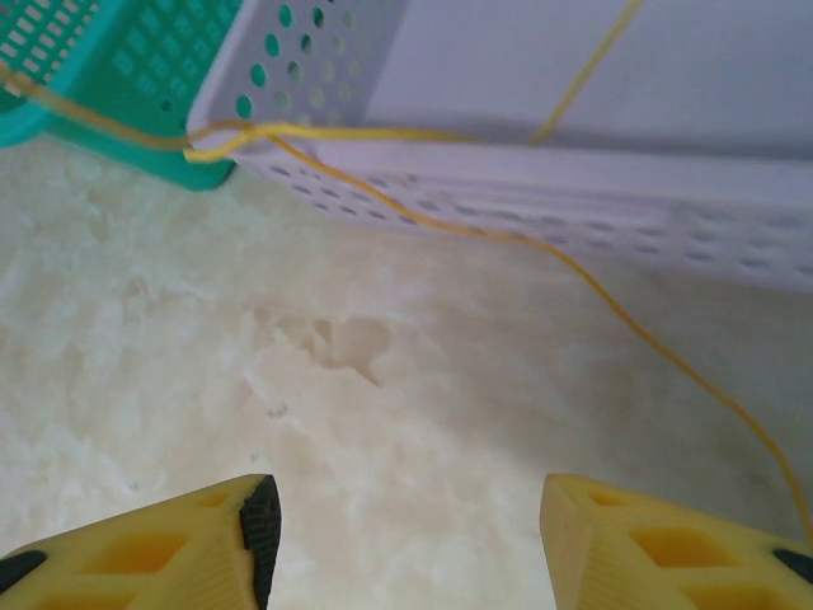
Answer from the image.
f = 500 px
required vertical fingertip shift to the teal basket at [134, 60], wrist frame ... Up by 76 millimetres.
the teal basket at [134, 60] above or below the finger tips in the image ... Above.
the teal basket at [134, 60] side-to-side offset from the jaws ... Left by 108 millimetres.
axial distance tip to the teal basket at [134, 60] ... 151 millimetres.
